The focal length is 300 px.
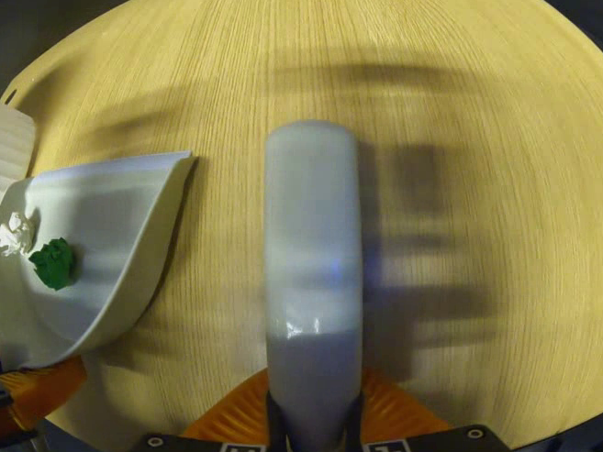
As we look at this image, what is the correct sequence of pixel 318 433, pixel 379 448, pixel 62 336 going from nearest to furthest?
1. pixel 379 448
2. pixel 318 433
3. pixel 62 336

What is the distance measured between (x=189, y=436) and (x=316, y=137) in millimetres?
129

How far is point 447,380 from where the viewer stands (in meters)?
0.131

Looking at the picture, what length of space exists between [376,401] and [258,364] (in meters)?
0.077

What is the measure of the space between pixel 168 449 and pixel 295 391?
0.052m

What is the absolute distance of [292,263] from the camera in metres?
0.097

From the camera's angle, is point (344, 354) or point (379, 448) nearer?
point (379, 448)

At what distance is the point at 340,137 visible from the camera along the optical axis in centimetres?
10.7

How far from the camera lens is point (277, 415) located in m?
0.085

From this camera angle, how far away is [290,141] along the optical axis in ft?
0.344

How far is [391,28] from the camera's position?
0.570ft

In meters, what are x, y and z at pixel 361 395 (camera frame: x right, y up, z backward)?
(0.024, -0.077, -0.097)

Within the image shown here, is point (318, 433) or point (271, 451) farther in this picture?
point (318, 433)

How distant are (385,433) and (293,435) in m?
0.044

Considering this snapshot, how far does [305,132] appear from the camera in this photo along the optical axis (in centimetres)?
10.5

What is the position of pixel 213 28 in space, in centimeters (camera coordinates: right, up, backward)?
(-7.8, 20.2, -19.7)

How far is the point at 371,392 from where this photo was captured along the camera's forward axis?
99mm
